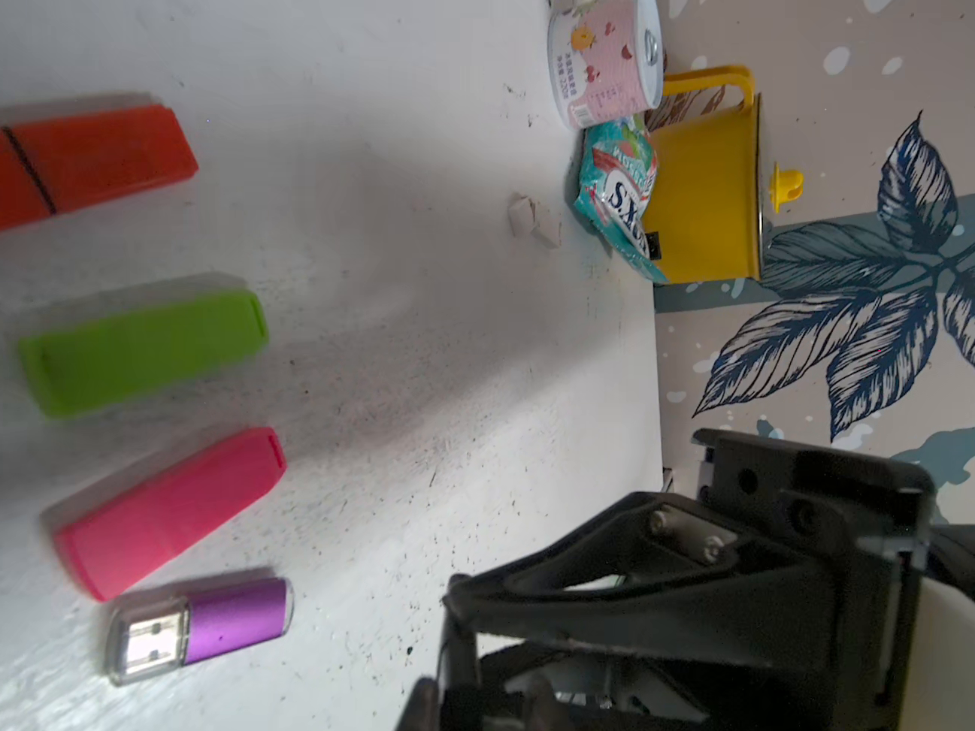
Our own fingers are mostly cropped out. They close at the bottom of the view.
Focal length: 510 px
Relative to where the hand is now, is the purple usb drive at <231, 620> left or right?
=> left
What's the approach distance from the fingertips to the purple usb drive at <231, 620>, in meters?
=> 0.040 m
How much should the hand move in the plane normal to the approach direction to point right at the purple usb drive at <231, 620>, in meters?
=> left by 0.071 m, down by 0.026 m
